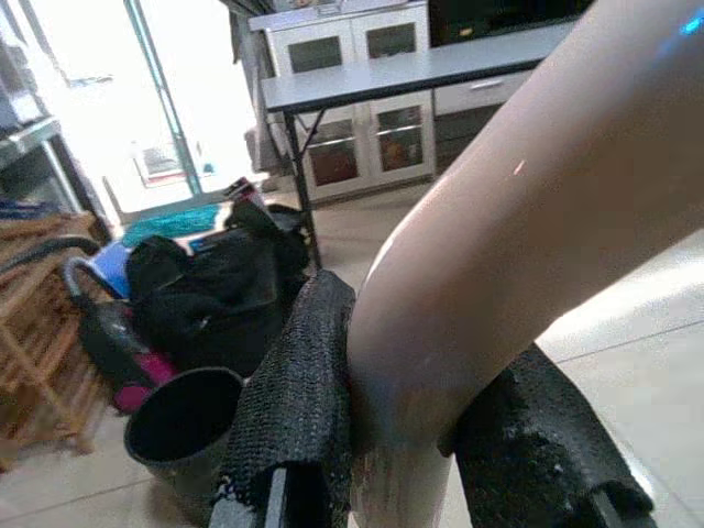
Q: What is the distance between the camera and the spot at pixel (419, 240)?
[A] 28.2 cm [B] 9.9 cm [C] 16.7 cm [D] 5.9 cm
A: D
Q: Kindly provide the distance between the spot at pixel (449, 442) and the spot at pixel (419, 240).
[A] 13.2 cm [B] 3.5 cm [C] 25.8 cm [D] 6.8 cm
A: B
Q: Does the spot at pixel (62, 231) lie beyond 200 cm of the camera?
[A] No [B] Yes
A: A
Q: Please tell me the depth of the spot at pixel (383, 395) as seen from the camera.
[A] 6.5 cm [B] 13.7 cm
A: A
Q: From where the camera is, is the spot at pixel (46, 262) the more distant one compared to the spot at pixel (361, 367)?
[A] Yes [B] No
A: A
